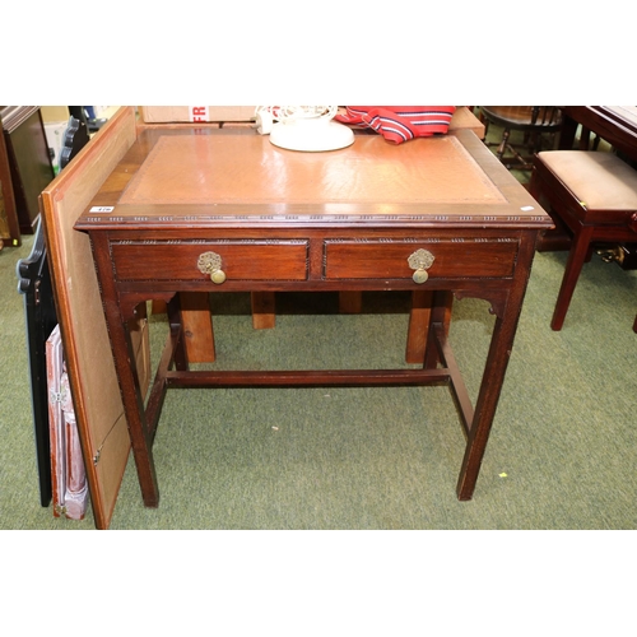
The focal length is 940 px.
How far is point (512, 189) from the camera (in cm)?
181.9
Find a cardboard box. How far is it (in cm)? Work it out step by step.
Pixel: (195, 114)
Edge pixels: (140, 114), (254, 112)
Size in the image = √((254 − 140)² + (114 − 112)²) = 114 px
Real size ≈ 28.0 cm
Depth = focal length × real size ÷ size in the image = 940 × 28.0 ÷ 114 = 230.9 cm
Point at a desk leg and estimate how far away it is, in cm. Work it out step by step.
Pixel: (128, 376)
Edge pixels: (97, 238), (153, 506)
Size in the image = √((153 − 97)² + (506 − 238)²) = 274 px
Real size ≈ 55.4 cm
Depth = focal length × real size ÷ size in the image = 940 × 55.4 ÷ 274 = 190.1 cm
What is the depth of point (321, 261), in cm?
175.5
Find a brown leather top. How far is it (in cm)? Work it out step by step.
Pixel: (307, 173)
Edge pixels: (139, 170), (487, 177)
Size in the image = √((487 − 139)² + (177 − 170)²) = 348 px
Real size ≈ 69.3 cm
Depth = focal length × real size ÷ size in the image = 940 × 69.3 ÷ 348 = 187.2 cm
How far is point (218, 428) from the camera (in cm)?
232.9
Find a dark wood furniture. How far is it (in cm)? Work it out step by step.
Pixel: (312, 247)
Edge pixels: (75, 228), (530, 259)
Size in the image = √((530 − 75)² + (259 − 228)²) = 456 px
Real size ≈ 85.7 cm
Depth = focal length × real size ÷ size in the image = 940 × 85.7 ÷ 456 = 176.7 cm
